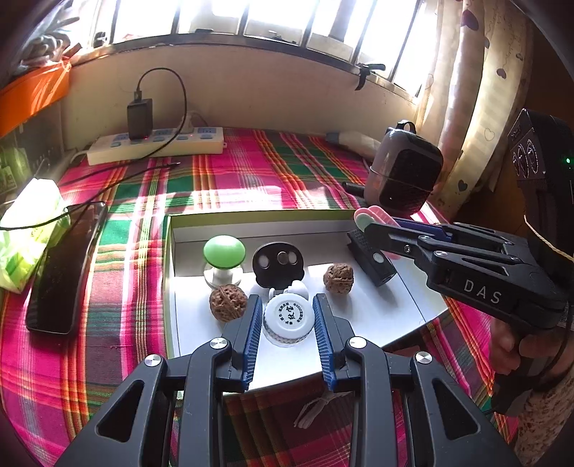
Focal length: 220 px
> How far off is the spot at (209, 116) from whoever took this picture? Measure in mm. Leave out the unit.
395
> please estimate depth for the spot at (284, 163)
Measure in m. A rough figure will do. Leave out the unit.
0.36
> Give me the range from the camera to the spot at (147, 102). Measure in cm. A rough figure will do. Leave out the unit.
25
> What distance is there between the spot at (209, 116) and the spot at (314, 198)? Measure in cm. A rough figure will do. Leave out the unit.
31
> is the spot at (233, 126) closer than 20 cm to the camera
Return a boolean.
false
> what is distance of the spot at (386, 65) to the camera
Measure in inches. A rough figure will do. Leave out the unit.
16
